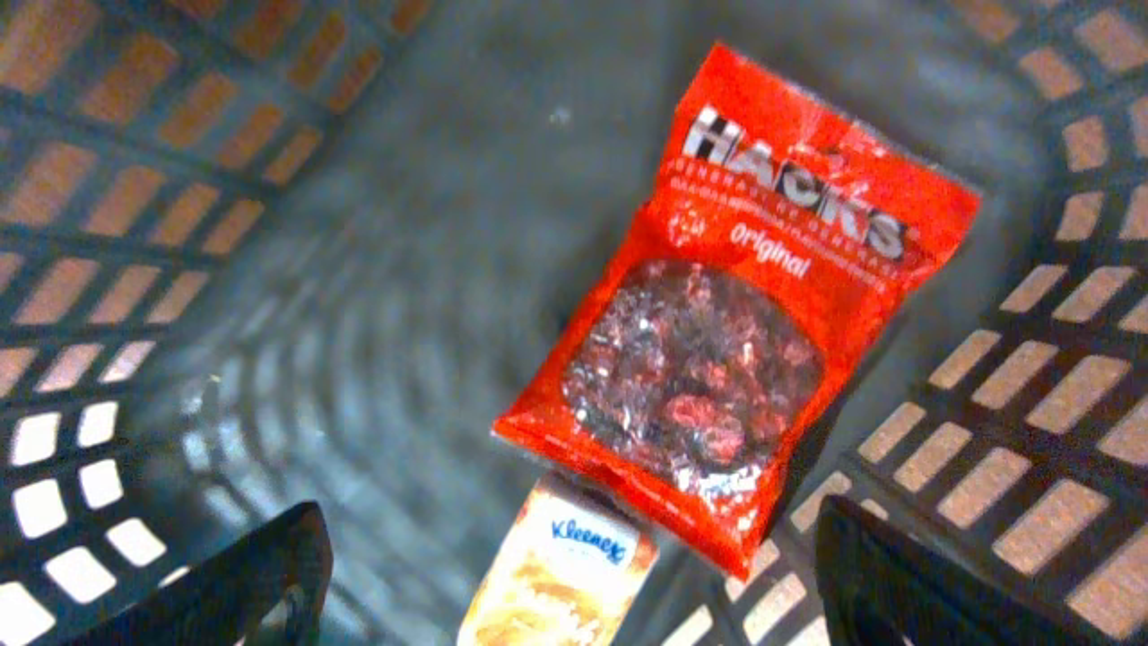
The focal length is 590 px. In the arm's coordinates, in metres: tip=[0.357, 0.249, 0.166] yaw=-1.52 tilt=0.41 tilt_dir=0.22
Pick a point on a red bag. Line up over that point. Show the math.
Red bag: at (799, 225)
Spot straight below the gripper: (596, 401)
Gap right in the image ≈ 0.068 m
Gap up in the image ≈ 0.063 m
Image right, in the arm's axes = (cos(yaw), sin(yaw)) = (cos(-1.52), sin(-1.52)) = (0.051, -0.999)
Image up, in the arm's axes = (-sin(yaw), cos(yaw)) = (0.999, 0.051)
Move = gap right × image right + gap up × image up = 0.068 × (0.051, -0.999) + 0.063 × (0.999, 0.051) = (0.066, -0.065) m
Goal = tip + move = (0.357, 0.249) + (0.066, -0.065) = (0.423, 0.184) m
Length of the move = √(0.066² + (-0.065)²) = 0.093 m
Already lined up (within 0.02 m)? 0.093 ≥ 0.02, so no
